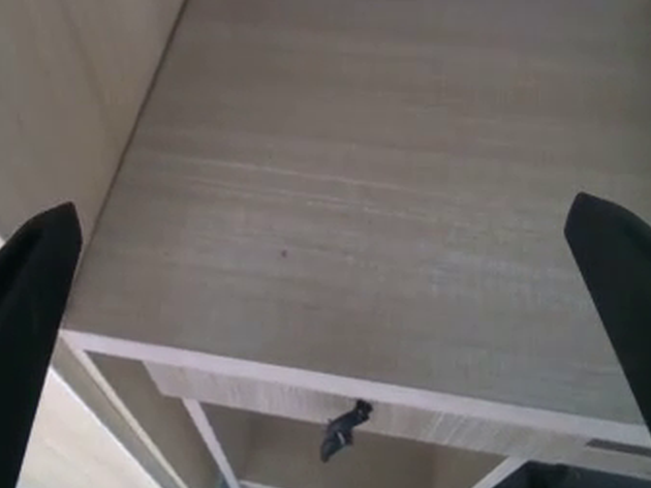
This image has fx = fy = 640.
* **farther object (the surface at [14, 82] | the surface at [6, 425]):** The surface at [14, 82].
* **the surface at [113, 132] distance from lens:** 39.4 centimeters.
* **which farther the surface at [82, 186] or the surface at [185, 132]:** The surface at [185, 132].
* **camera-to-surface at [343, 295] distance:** 37.1 centimeters.
